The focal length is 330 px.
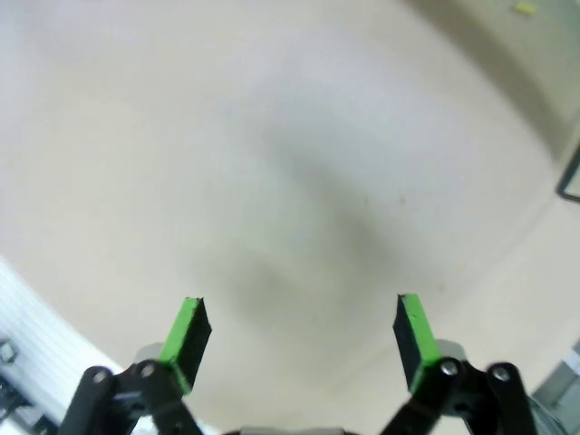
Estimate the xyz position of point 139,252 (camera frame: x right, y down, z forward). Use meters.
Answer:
(-0.124, 0.024, 0.247)

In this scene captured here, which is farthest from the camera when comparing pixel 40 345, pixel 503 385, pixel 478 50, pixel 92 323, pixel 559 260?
pixel 40 345

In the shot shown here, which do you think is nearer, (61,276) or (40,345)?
(61,276)

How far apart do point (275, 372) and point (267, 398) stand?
1.39 inches

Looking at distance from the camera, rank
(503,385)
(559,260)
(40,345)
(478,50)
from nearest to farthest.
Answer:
1. (503,385)
2. (478,50)
3. (559,260)
4. (40,345)

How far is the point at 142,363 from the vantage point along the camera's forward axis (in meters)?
0.092

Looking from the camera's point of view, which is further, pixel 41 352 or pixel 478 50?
pixel 41 352

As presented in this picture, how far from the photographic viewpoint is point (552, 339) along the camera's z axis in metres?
0.251

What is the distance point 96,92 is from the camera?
0.708ft

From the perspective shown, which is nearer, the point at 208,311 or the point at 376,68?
the point at 376,68

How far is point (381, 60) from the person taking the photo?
204mm

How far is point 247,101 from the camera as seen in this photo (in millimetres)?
215

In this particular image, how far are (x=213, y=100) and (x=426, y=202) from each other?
17.1 centimetres

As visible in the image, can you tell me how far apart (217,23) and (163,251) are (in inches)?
7.06

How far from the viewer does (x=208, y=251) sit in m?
0.244

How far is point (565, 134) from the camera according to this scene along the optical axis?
0.205 m

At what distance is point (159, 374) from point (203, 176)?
16.5 cm

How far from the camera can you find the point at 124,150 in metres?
0.227

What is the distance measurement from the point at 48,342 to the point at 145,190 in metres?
0.458

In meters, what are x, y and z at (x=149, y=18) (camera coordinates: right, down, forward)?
(-0.109, -0.158, 0.201)

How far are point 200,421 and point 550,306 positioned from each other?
1.237ft

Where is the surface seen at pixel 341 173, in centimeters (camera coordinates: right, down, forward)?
(3.6, -3.5, 22.5)

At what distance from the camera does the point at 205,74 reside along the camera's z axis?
8.32 inches
